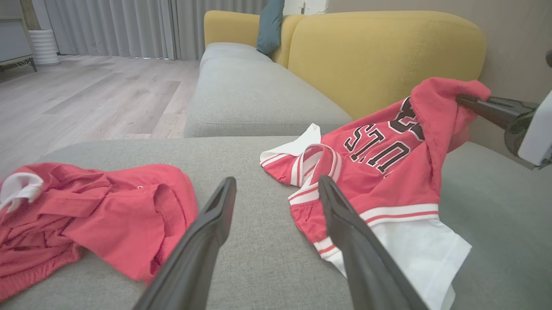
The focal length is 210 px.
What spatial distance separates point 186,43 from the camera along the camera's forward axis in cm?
312.9

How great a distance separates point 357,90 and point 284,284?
74.7 centimetres

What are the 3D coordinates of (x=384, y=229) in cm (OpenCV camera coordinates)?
(11.9, 7.2, 22.9)

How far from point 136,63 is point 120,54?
63.0 centimetres

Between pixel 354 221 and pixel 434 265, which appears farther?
pixel 434 265

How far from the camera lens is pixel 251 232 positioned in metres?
0.233

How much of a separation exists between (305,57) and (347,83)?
1.659 ft

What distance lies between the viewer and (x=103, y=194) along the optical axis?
20.9 centimetres

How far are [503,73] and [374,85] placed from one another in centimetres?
37.4

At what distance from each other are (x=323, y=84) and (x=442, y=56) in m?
0.513

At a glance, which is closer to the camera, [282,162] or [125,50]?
[282,162]

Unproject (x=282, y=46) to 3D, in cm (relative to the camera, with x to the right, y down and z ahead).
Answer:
(4.8, -91.7, 162.1)

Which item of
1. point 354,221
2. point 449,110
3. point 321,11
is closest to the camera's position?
point 354,221

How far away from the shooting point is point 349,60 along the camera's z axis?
81.4cm

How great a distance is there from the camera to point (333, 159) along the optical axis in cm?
28.3

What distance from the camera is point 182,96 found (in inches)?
68.85

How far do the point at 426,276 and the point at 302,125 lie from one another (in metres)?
0.504

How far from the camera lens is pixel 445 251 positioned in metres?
0.214

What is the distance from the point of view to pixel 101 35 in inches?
110.86

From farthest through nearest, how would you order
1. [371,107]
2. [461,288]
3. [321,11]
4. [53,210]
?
[321,11] → [371,107] → [461,288] → [53,210]

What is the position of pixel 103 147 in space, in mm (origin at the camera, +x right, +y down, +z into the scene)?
(-317, -31, 378)

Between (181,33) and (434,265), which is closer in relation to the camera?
(434,265)

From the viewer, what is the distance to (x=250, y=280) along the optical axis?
0.192 meters
